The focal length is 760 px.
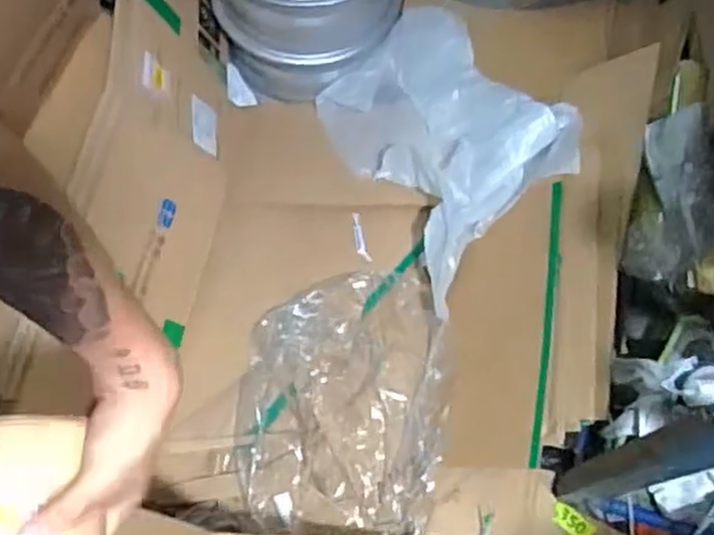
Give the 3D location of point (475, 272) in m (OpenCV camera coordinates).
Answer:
(0.228, 0.009, 1.473)

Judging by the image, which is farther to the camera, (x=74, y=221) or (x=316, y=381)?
(x=316, y=381)

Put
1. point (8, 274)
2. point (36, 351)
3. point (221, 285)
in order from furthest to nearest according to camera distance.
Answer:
point (221, 285) → point (36, 351) → point (8, 274)

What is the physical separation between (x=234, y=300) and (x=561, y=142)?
2.445 ft

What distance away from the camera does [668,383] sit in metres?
1.260

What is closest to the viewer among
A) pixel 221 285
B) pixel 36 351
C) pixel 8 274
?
pixel 8 274

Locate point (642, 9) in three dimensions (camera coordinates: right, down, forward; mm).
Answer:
(586, -530, 1571)

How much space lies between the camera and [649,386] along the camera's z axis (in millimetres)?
1271

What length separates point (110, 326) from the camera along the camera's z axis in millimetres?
465

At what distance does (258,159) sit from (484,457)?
2.542 ft

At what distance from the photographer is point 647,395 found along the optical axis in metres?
1.272

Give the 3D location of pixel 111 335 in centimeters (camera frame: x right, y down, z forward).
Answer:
(-15.1, 4.2, 46.6)

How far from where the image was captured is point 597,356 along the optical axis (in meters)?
1.295

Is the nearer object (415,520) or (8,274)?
(8,274)

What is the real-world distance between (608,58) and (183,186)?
89.6 centimetres

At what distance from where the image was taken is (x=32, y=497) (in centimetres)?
45.6

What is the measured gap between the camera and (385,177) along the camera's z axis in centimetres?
158.0

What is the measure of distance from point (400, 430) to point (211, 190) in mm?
634

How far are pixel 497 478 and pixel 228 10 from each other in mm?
1058

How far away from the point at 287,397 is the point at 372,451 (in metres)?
0.186

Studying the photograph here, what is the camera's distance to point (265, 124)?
5.484 feet

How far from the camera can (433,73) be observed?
65.40 inches

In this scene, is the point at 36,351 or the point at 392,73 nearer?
the point at 36,351
